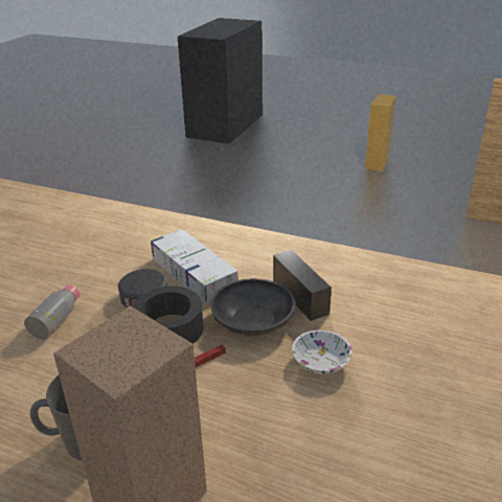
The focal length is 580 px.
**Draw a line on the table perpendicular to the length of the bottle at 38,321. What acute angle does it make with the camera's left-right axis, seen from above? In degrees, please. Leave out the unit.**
19

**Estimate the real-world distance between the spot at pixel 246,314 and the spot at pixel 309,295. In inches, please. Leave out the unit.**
4

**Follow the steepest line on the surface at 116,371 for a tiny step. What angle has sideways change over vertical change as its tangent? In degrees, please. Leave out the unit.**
90

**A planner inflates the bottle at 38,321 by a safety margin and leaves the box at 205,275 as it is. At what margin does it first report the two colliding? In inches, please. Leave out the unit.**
7

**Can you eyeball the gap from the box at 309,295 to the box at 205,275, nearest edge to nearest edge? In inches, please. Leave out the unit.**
3

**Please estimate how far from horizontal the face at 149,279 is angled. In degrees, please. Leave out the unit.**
0

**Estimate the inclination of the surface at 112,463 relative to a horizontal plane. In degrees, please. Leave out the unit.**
90

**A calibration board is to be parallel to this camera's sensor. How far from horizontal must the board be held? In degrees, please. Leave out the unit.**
57

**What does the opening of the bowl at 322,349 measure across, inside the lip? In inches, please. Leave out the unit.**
3

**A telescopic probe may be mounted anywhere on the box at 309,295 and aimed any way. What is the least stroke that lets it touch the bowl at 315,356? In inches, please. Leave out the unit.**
2

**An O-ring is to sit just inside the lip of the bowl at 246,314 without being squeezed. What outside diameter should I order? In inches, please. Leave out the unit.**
5

